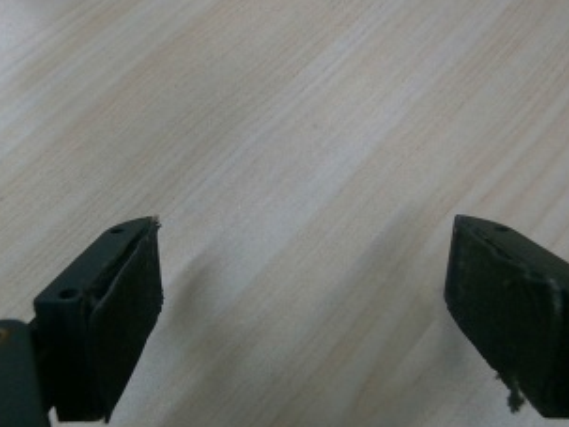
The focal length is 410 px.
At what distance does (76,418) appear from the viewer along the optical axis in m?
0.066

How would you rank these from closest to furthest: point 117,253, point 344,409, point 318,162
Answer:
point 117,253
point 344,409
point 318,162

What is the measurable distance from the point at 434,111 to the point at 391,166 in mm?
25

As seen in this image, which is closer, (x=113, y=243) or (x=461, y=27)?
(x=113, y=243)

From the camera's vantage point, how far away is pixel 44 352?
0.206ft

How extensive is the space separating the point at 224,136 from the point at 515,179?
0.297 feet

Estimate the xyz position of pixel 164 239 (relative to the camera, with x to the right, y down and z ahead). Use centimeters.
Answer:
(-3.6, 0.8, 11.9)

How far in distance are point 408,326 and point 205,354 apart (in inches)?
2.17

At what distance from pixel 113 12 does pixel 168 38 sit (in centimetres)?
2.5

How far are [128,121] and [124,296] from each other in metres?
0.077

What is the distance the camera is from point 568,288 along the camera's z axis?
0.063 metres

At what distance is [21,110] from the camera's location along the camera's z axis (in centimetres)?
13.5

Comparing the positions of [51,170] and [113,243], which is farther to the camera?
[51,170]

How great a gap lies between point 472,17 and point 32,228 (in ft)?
0.535

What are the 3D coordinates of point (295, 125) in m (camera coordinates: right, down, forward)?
(0.003, -0.029, 0.132)

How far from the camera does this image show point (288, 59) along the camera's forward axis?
14.0 centimetres

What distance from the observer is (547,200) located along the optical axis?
0.122 meters

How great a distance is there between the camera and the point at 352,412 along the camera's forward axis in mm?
104

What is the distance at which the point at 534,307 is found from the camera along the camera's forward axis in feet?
0.222

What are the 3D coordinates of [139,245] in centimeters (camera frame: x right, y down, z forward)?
(-3.0, 0.7, 8.3)

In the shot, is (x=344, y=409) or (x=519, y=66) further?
(x=519, y=66)

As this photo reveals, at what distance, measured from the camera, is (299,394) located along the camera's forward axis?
10.5 centimetres

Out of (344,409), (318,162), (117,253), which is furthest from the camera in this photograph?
(318,162)
